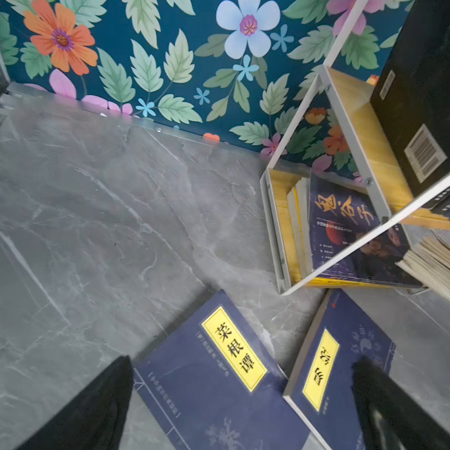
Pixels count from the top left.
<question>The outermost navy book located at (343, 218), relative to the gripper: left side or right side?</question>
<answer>right</answer>
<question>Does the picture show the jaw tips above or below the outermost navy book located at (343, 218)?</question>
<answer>below</answer>
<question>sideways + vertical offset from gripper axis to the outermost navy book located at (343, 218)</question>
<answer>15.9 cm to the right, 7.7 cm down</answer>
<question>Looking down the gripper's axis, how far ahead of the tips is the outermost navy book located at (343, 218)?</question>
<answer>29.8 cm</answer>
